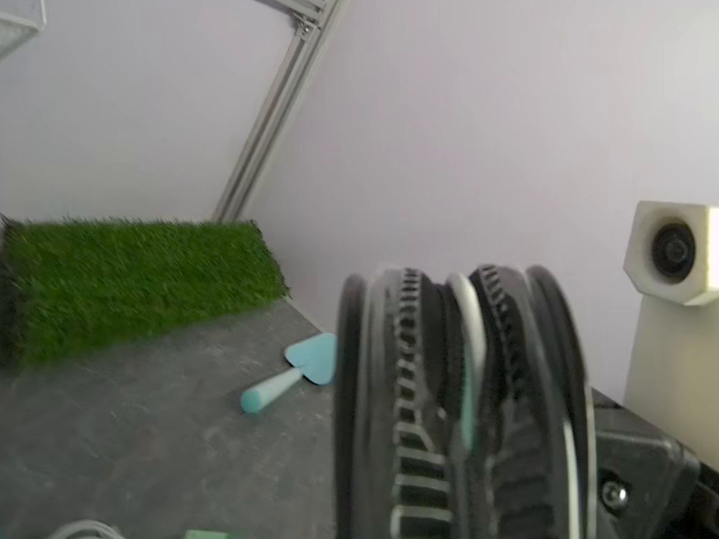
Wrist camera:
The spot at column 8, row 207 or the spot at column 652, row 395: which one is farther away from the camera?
Looks like the spot at column 8, row 207.
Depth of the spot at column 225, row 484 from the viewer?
52.9 cm from the camera.
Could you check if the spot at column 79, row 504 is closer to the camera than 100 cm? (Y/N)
Y
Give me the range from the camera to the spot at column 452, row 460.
Somewhere near 6.7 cm.
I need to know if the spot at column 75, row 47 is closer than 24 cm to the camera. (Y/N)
N
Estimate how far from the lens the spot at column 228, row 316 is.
Approximately 72.7 cm.
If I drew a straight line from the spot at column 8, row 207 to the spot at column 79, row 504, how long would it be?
About 34.7 cm, straight-line.
